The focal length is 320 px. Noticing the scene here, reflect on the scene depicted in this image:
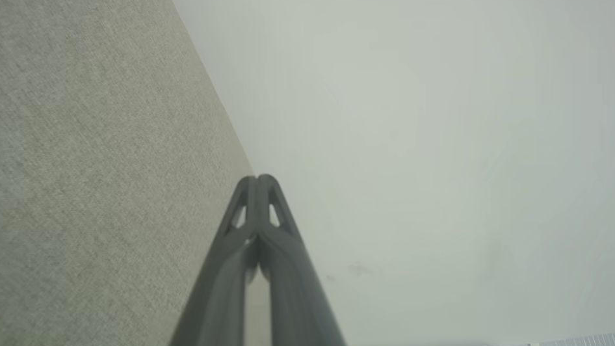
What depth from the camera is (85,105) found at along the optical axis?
0.579 feet

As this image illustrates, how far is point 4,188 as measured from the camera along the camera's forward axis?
0.418 feet

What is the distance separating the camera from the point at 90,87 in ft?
0.599

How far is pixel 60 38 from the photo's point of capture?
0.549 ft

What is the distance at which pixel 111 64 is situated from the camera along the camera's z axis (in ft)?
0.670

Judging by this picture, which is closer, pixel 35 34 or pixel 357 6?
pixel 35 34

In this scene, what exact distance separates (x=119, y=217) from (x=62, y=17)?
0.127 metres

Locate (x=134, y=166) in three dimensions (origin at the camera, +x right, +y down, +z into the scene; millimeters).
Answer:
(-119, -4, 208)

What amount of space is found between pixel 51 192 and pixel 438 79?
54.9 centimetres

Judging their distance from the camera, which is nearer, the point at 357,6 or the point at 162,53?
the point at 162,53

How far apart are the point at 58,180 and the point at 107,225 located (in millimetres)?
39

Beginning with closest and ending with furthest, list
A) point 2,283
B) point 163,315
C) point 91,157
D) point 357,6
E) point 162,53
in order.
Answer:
point 2,283
point 91,157
point 163,315
point 162,53
point 357,6

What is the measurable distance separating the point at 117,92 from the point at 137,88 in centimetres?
2.3

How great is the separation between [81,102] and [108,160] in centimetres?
3.8

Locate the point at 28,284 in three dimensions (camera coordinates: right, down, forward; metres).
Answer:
(-0.129, 0.052, 0.132)

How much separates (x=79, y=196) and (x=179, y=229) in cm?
8.9

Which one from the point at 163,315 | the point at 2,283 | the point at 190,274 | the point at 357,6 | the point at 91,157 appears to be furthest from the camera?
the point at 357,6

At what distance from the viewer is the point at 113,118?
0.197 metres

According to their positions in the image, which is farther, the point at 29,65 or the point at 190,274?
the point at 190,274

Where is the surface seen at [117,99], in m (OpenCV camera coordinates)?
(-0.130, -0.051, 0.204)

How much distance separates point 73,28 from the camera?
178 millimetres

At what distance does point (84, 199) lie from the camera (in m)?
0.166

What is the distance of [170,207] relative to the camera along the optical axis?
23.5 centimetres
